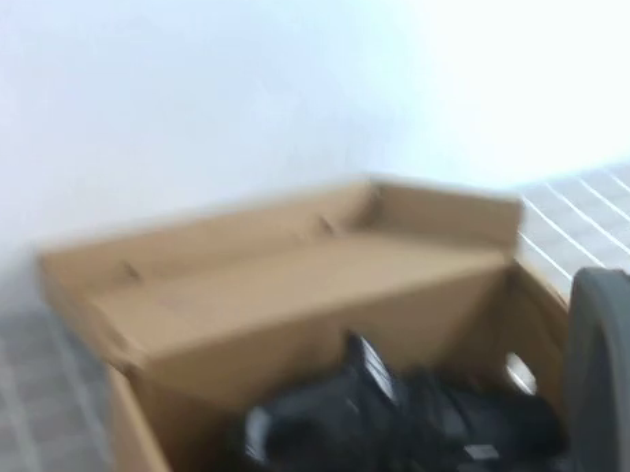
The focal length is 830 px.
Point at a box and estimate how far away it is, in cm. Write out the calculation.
Pixel: (212, 313)
Edge pixels: (102, 357), (541, 282)
Span in the image = sqrt((541 - 102)**2 + (357 - 282)**2) = 445 px
Real span ~ 32.4 cm
Depth = focal length * real span / span in the image = 830 * 32.4 / 445 = 60.4 cm
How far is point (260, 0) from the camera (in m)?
0.655
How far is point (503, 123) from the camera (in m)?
0.877
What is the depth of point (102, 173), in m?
0.662
